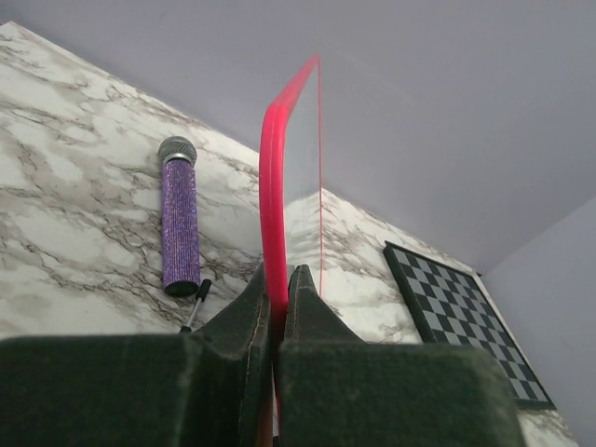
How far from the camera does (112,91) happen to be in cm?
55.2

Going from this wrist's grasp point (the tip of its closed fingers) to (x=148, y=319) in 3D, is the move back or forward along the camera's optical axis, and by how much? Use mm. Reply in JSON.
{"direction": "forward", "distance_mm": 192}

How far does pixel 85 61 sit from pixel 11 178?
29.9 centimetres

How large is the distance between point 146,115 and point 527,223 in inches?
35.48

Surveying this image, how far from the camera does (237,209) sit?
54.1 cm

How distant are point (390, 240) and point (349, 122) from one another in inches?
10.69

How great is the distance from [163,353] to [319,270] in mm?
521

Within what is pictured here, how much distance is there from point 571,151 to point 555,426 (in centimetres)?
55.6

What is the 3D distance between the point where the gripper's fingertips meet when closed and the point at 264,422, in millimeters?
76

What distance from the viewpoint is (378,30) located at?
588 mm

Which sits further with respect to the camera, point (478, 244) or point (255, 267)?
point (478, 244)

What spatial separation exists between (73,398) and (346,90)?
680 millimetres

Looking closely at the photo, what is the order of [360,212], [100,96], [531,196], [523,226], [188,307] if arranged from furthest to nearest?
[523,226], [531,196], [360,212], [100,96], [188,307]

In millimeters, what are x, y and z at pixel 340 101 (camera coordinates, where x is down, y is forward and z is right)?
(-230, 661, 72)

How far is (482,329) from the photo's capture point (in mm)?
717

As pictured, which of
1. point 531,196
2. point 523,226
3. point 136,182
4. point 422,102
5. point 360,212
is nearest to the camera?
point 136,182

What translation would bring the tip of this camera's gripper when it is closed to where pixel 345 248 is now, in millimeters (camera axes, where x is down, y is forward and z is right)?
(18, 507, 88)

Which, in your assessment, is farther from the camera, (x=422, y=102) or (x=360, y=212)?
(x=360, y=212)

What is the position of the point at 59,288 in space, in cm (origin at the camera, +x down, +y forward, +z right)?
(5.2, 31.1, -20.8)

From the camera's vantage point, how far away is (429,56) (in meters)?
0.62

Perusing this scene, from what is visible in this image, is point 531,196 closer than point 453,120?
No

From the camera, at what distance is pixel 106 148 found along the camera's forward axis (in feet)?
1.51

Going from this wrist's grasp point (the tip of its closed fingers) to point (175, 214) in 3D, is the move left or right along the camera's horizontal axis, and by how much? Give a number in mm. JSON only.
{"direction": "left", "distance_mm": 135}

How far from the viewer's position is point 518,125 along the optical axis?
2.379 feet

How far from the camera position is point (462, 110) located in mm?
693

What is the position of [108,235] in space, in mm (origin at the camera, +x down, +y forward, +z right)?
(8, 378, -200)

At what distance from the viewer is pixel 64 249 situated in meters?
0.34
